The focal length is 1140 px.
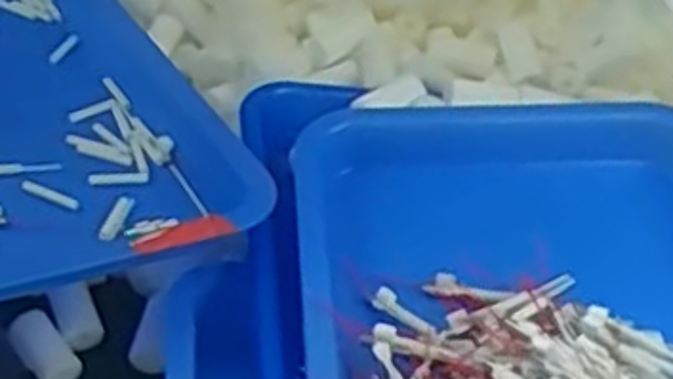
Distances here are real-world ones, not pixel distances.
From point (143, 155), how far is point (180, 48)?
0.410ft

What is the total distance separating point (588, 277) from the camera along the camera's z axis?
0.589m

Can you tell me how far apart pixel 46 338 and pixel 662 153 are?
0.326m

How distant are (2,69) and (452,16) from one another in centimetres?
27.9

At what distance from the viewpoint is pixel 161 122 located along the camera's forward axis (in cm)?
62.6

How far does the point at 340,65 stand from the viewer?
2.209 ft

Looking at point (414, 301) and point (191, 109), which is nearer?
point (414, 301)

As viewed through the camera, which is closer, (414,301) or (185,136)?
(414,301)

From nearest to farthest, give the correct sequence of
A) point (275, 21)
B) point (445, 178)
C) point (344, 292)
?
point (344, 292)
point (445, 178)
point (275, 21)

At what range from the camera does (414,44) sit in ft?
2.331

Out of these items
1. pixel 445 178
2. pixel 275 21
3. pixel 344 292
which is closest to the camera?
pixel 344 292

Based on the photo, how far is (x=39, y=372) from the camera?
1.780ft

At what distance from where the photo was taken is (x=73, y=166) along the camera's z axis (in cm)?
57.9

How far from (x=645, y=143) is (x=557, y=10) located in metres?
0.147

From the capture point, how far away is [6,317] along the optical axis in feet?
1.832

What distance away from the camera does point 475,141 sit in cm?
61.1

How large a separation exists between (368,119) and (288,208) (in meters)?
0.091

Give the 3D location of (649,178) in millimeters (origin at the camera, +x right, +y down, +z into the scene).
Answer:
(161, -6, 596)

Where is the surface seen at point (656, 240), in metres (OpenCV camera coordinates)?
(0.161, 0.026, 0.584)

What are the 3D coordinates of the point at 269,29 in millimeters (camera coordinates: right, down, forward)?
(-41, -97, 687)

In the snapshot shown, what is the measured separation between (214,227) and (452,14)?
26.6 centimetres

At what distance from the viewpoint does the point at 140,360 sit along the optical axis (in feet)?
1.844

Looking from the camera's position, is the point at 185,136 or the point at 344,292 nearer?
the point at 344,292
